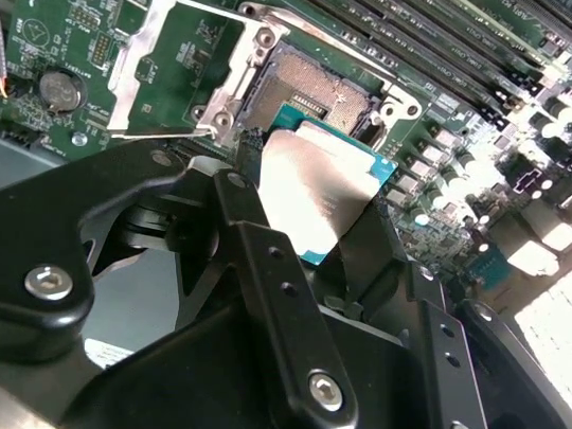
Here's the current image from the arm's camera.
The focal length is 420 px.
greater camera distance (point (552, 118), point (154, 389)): point (552, 118)
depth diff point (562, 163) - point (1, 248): 0.154m
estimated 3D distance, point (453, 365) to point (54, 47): 0.217m
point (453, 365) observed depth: 0.087m
